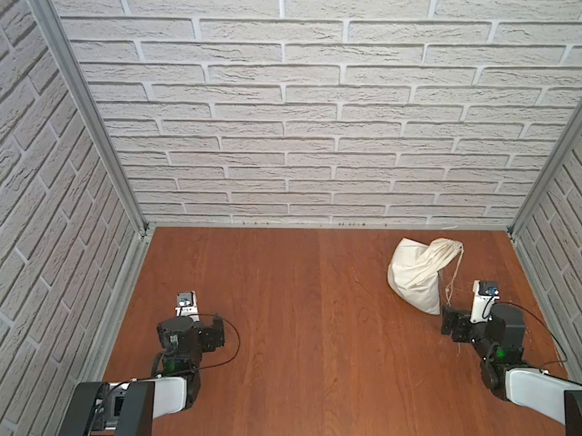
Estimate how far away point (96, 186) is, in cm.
101.7
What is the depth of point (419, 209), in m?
1.23
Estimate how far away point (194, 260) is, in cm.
114.1
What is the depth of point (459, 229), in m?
1.25
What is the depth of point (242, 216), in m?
1.24
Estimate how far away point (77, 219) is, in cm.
93.5
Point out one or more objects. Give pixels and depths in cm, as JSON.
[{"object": "cream cloth soil bag", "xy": [413, 273], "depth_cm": 96.1}]
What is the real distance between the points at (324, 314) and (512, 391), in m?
0.49
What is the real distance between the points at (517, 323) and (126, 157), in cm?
103.5
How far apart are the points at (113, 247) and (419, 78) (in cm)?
91.7
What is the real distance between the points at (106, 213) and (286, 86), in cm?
59.1
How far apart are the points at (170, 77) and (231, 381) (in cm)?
71.8
